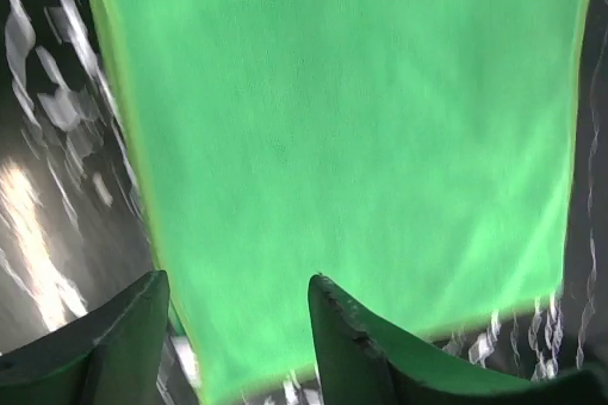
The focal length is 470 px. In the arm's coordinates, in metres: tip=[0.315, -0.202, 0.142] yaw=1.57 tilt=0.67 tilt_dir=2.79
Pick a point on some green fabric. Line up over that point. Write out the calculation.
Green fabric: at (349, 105)
Going straight down, the gripper lands at: (180, 205)
Error right in the image ≈ 0.103 m
Error up in the image ≈ 0.059 m
Image right, in the arm's axes = (cos(yaw), sin(yaw)) = (cos(1.57), sin(1.57)) = (0.001, 1.000)
Image up, in the arm's axes = (-sin(yaw), cos(yaw)) = (-1.000, 0.001)
Move = error right × image right + error up × image up = 0.103 × (0.001, 1.000) + 0.059 × (-1.000, 0.001) = (-0.059, 0.103) m
Target = tip + move = (0.315, -0.202) + (-0.059, 0.103) = (0.256, -0.099) m
Distance to move = √((-0.059)² + 0.103²) = 0.119 m
Lined up already (within 0.02 m)? 0.119 ≥ 0.02, so no
